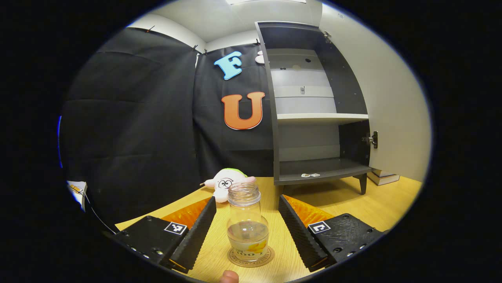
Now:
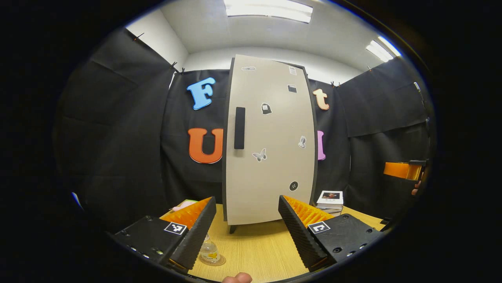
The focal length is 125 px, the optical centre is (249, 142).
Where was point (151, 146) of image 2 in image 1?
[182, 118]
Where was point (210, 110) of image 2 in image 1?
[241, 78]
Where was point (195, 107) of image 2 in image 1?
[226, 78]
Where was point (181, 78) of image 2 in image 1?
[205, 57]
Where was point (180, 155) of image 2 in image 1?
[215, 125]
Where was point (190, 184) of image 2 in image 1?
[226, 155]
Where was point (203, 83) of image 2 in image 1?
[229, 57]
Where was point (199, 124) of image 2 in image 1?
[233, 92]
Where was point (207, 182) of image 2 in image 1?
[248, 151]
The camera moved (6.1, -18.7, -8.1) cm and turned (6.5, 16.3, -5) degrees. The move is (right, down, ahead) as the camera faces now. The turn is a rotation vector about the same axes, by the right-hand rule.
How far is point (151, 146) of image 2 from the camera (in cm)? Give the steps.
Match in image 1: (182, 118)
Lens distortion: too large to triangulate
Depth by eye ≈ 70.7 cm
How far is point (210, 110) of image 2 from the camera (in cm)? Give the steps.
Match in image 1: (241, 78)
Lens distortion: too large to triangulate
Depth by eye ≈ 94.0 cm
